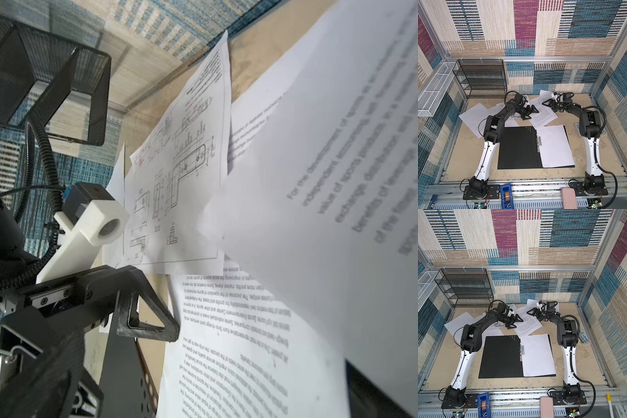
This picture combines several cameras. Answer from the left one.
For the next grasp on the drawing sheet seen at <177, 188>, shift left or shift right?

left

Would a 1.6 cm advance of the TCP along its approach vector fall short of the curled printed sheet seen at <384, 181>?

yep

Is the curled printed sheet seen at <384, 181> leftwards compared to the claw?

nope

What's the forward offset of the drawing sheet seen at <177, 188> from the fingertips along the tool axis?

192 mm

